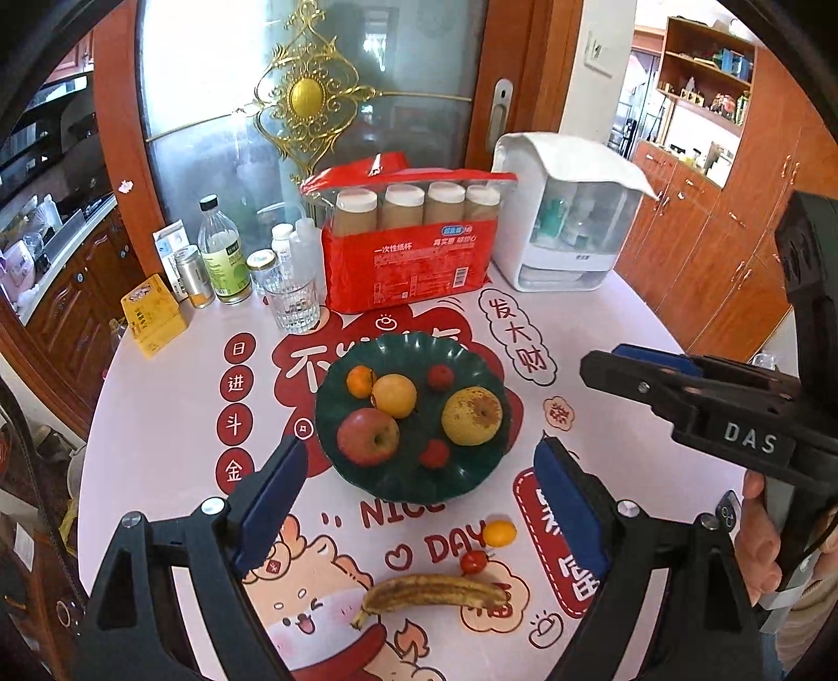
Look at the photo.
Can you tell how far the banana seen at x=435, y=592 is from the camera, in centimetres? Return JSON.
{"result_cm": 24.4}
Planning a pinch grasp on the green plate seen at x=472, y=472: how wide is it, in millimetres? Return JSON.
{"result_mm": 239}
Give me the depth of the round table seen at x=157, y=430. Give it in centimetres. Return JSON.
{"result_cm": 34.3}
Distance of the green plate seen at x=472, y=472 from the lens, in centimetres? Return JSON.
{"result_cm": 34.6}
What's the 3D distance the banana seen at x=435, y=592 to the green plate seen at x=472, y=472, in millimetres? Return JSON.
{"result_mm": 144}
